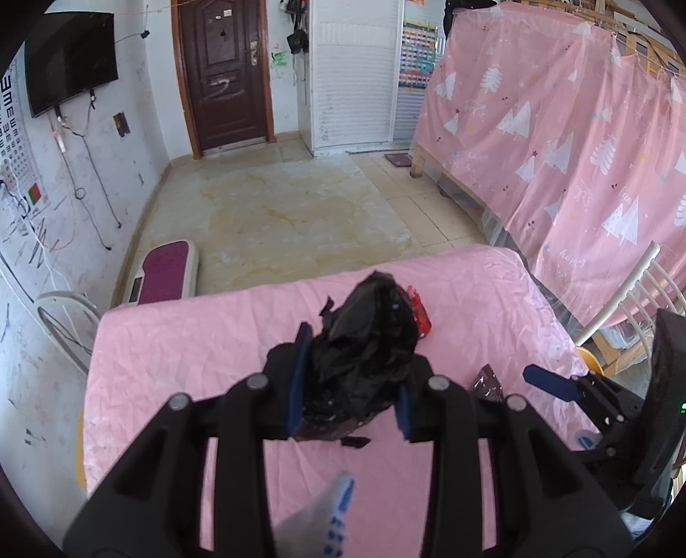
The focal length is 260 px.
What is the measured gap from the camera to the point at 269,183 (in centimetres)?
188.2

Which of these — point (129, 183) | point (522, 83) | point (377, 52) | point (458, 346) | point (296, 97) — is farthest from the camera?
point (296, 97)

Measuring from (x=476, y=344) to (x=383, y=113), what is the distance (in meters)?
2.381

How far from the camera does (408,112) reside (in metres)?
2.137

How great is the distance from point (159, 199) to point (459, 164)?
232.3 centimetres

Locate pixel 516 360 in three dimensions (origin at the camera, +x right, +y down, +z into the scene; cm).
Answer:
(17.6, 9.3, 22.3)

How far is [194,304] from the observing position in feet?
0.854

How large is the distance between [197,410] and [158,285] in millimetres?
1300

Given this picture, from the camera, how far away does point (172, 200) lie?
1760mm

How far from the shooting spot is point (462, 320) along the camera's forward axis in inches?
10.20

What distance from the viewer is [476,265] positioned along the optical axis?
30.9 centimetres

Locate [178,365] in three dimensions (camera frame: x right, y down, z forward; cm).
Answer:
(-16.8, 9.4, 21.2)

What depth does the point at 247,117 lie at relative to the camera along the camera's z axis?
87.03 inches

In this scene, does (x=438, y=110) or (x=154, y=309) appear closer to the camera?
(x=154, y=309)

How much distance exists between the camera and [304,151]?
228.8 cm

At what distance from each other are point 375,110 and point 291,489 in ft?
8.162

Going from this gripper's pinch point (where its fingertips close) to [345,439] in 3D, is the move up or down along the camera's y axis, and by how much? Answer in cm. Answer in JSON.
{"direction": "down", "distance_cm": 9.4}

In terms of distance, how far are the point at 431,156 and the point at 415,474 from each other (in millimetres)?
1885

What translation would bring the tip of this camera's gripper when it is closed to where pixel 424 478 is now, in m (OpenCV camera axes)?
(0.062, 0.132, 0.027)

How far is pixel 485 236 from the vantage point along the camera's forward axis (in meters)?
1.383

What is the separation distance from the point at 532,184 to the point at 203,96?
9.101ft

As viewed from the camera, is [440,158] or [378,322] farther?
[440,158]

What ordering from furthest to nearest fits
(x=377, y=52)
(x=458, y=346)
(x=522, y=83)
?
(x=377, y=52) > (x=522, y=83) > (x=458, y=346)

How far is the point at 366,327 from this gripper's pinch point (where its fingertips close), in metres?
0.048

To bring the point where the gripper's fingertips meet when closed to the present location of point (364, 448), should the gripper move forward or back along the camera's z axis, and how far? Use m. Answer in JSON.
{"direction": "forward", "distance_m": 0.047}

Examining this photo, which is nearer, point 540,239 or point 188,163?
point 540,239

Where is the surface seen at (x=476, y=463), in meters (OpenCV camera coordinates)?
(0.029, 0.044, 0.043)
